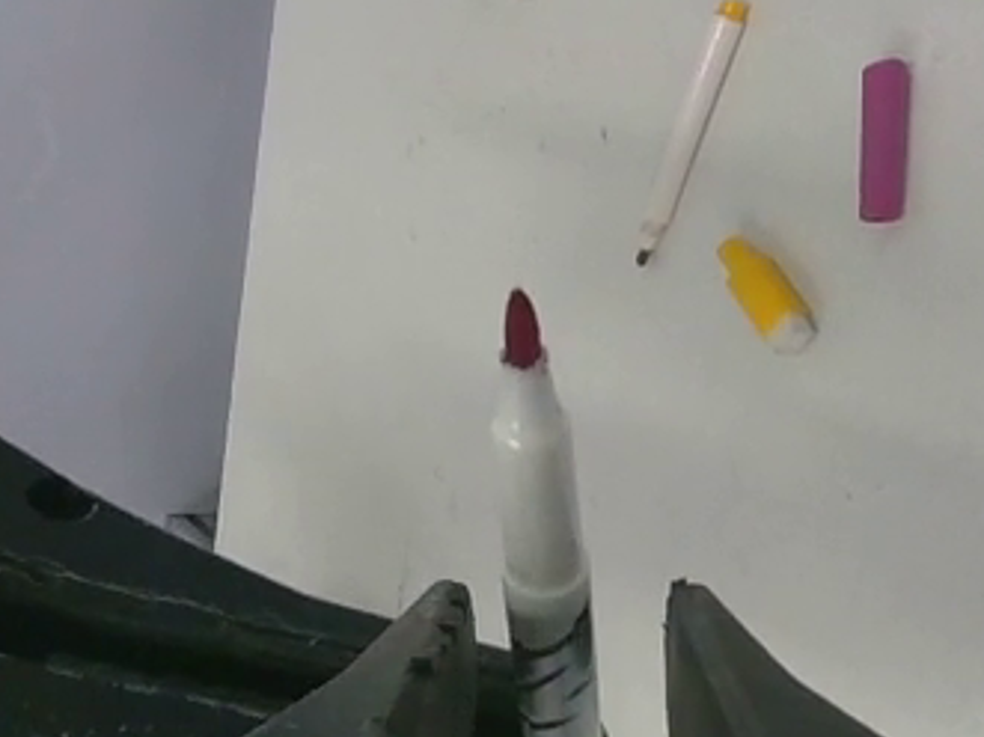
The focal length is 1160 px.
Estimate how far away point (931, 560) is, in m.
0.309
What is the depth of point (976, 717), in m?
0.300
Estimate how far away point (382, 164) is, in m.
0.527
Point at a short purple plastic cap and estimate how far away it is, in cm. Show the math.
Position in the image: (887, 141)
Endpoints: (885, 57), (885, 221)
Size in the image = 221 - 57 = 164 px
True size ≈ 4.3 cm
Distance from the camera = focal length · true size / size in the image = 1160 · 4.3 / 164 = 30.4 cm
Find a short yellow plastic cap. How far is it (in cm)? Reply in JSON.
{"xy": [765, 292], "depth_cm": 33.9}
